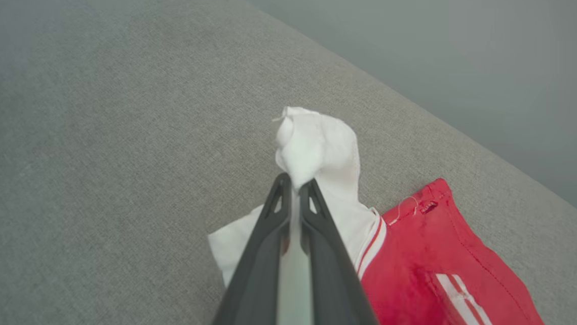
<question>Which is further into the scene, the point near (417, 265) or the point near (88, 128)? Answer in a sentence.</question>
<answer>Looking at the point near (417, 265) and the point near (88, 128), the one further back is the point near (88, 128).</answer>
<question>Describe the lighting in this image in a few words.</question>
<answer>Soft, even and slightly hazy</answer>
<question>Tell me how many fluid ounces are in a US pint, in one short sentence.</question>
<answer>A US pint contains 16 US fluid ounces.</answer>
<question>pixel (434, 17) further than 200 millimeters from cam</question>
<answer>yes</answer>
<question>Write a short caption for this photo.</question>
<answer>Gripper pinching white and red fabric</answer>
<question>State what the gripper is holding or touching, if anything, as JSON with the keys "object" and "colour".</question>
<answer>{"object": "fabric", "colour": "white"}</answer>
